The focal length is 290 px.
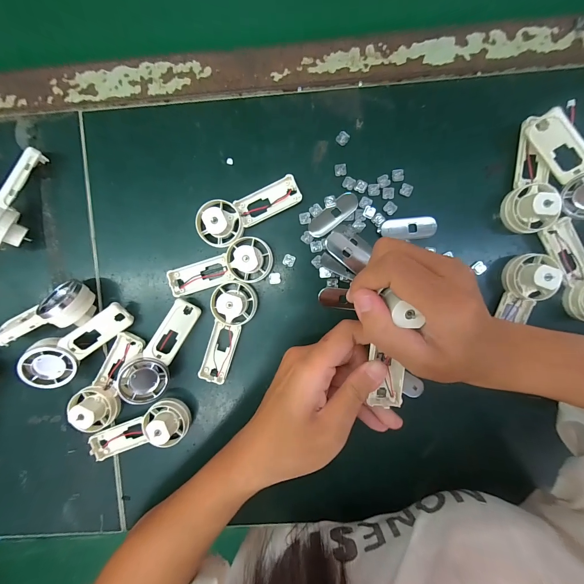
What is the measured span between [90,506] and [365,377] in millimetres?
303

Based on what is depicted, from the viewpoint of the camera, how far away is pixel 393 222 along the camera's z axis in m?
0.26

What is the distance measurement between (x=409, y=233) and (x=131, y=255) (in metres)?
0.25

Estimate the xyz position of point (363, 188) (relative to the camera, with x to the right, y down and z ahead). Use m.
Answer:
(0.063, -0.092, 0.257)

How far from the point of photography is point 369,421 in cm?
21.2

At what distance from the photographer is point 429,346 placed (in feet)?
0.55

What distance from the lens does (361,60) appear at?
0.25m

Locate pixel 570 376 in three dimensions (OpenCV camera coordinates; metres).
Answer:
(0.211, 0.064, 0.220)

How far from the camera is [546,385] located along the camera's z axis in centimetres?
21.5

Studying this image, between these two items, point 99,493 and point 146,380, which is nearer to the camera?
point 146,380

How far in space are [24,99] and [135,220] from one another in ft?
0.47

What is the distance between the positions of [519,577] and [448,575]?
39 mm

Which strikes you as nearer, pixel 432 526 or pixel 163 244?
pixel 432 526

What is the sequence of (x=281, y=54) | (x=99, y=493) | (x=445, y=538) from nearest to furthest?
(x=445, y=538) → (x=281, y=54) → (x=99, y=493)

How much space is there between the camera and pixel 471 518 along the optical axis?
0.21 m

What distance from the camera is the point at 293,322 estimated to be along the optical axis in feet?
0.89

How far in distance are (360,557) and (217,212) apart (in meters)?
0.29

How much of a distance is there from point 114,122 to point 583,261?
430 mm

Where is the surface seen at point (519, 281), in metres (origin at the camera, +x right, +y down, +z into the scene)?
(0.194, -0.009, 0.247)

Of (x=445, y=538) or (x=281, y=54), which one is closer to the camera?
(x=445, y=538)

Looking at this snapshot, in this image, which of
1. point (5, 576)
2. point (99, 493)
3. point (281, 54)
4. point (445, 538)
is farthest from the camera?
point (5, 576)

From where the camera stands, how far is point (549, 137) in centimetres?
22.6

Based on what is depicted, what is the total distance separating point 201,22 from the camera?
2.719ft
